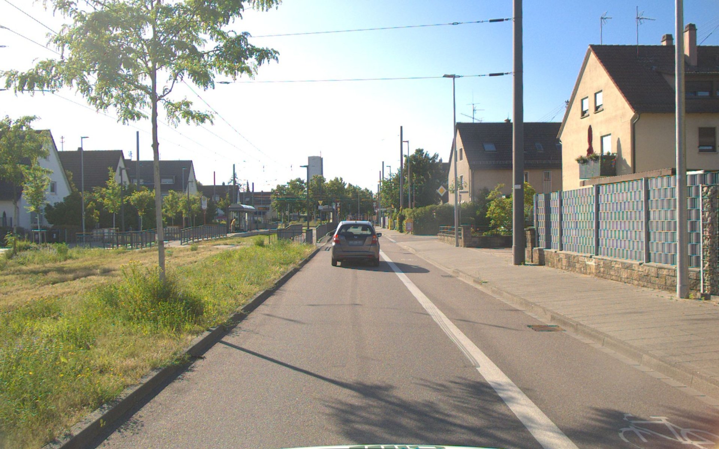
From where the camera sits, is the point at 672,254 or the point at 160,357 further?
the point at 672,254

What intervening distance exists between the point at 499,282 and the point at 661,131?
879 inches

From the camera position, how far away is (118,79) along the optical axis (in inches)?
352

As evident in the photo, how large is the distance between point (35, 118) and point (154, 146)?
1775cm

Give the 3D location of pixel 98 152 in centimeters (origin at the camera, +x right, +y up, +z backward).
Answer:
(-3259, 795, -7378)

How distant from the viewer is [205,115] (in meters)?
10.5

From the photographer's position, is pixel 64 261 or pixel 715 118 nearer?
pixel 64 261

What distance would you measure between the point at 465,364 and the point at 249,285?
6.83 m

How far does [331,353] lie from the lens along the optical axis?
709 centimetres

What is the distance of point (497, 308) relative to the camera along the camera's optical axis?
11.0 metres

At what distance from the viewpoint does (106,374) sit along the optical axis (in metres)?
5.29

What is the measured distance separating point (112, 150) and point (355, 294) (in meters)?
69.1

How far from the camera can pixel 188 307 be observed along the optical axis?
8667 mm

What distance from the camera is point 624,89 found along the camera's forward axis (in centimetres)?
3266

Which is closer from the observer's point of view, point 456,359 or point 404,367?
point 404,367

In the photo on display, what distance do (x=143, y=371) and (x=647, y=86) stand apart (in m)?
33.5

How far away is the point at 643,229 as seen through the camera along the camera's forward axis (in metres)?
12.6

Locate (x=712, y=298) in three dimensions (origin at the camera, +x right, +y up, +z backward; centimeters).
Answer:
(572, -122, -995)

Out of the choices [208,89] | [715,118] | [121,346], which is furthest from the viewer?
[715,118]

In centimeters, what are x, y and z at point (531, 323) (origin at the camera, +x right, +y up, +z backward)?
(261, -153, -947)

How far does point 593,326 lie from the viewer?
28.0ft

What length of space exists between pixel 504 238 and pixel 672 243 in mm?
19828

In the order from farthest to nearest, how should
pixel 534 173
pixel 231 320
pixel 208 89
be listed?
pixel 534 173, pixel 208 89, pixel 231 320
